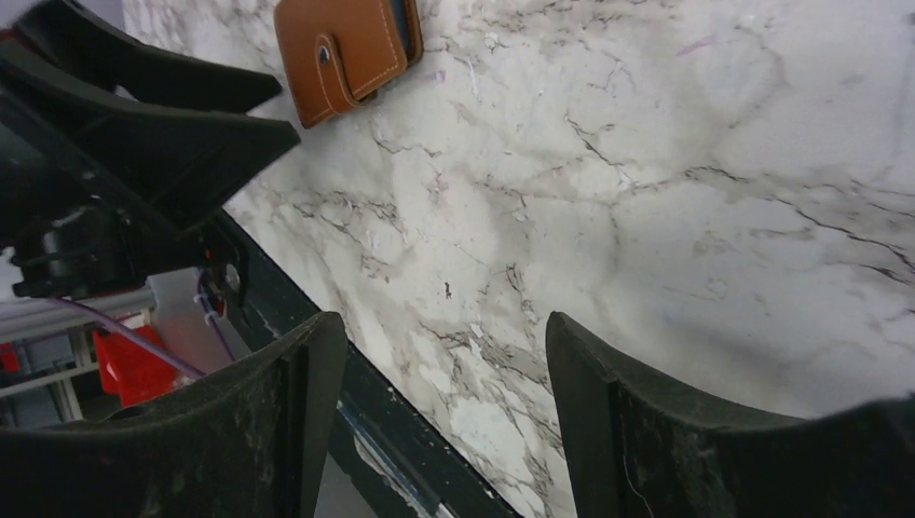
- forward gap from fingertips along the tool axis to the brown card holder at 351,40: 15.0 centimetres.
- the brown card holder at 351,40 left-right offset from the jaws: Left 4.8 centimetres.
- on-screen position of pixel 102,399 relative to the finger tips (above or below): Below.
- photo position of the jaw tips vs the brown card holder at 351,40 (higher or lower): Lower.
